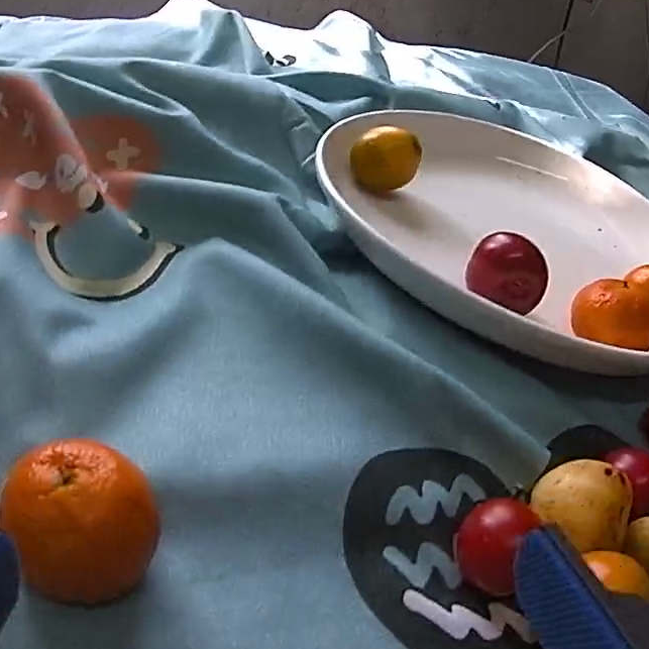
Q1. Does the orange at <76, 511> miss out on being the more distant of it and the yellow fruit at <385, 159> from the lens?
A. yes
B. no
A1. A. yes

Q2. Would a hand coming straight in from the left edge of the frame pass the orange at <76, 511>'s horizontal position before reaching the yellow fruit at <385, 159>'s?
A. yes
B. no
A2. A. yes

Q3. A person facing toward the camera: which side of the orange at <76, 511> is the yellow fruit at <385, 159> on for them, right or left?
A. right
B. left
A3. B. left

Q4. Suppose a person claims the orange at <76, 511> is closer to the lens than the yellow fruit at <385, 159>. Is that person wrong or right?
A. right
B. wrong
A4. A. right

